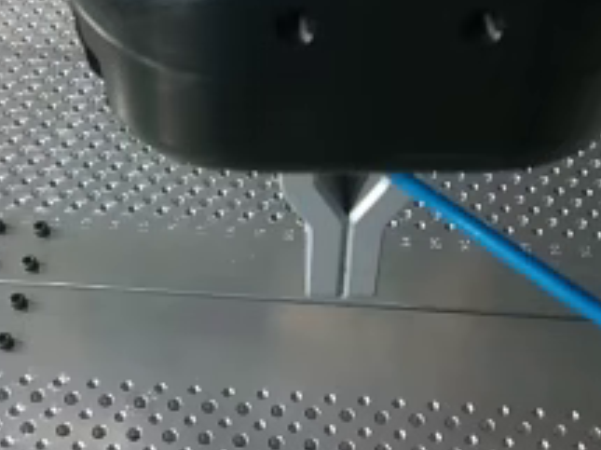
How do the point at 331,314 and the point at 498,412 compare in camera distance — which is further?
the point at 331,314

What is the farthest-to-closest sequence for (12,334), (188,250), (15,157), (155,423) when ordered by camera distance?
(15,157) > (188,250) > (12,334) > (155,423)

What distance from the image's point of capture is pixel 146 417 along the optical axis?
0.48 meters

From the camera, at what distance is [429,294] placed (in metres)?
0.55

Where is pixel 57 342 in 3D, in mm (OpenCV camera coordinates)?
(-148, 72, 514)

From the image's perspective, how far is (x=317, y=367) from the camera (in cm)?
51.0

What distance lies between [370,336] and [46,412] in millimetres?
198

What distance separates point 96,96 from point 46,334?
0.22 m

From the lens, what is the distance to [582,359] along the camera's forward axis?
0.52 m

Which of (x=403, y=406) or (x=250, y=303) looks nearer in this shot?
(x=403, y=406)

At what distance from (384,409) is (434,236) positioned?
140 millimetres

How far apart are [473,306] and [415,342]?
4.9cm

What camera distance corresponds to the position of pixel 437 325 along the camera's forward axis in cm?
53.3

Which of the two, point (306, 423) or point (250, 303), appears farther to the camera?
point (250, 303)

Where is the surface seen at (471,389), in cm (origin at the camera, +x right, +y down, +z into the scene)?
(10.1, 9.7, 50.4)

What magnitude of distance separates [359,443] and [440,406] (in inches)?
2.14

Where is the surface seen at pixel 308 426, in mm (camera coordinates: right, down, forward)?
(5, 115, 483)

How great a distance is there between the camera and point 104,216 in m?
0.58

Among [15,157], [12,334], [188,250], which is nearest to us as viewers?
[12,334]

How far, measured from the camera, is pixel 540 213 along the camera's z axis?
0.60 m

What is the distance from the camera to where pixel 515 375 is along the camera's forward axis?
0.51 meters

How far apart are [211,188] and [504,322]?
221 mm

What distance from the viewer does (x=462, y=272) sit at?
56.2 cm
